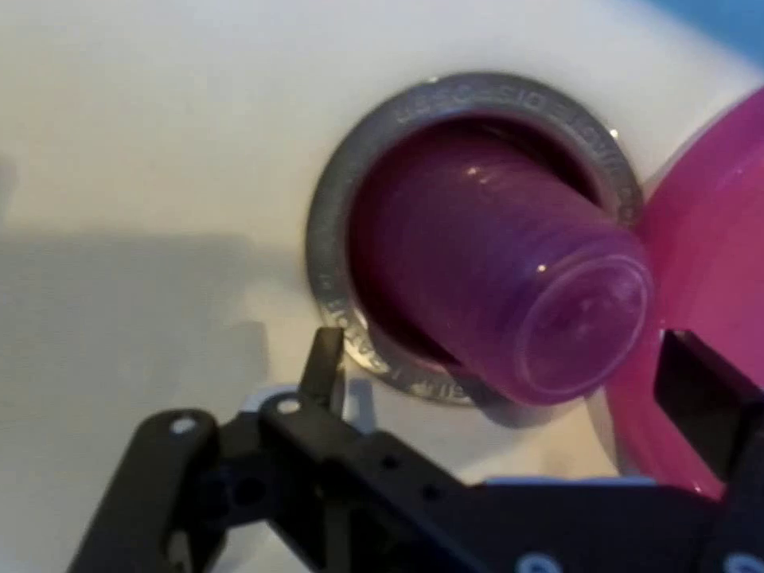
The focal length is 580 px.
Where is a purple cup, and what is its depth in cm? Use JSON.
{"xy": [496, 263], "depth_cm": 16.1}
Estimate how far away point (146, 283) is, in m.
0.200
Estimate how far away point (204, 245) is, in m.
0.196
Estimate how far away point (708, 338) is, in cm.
19.1
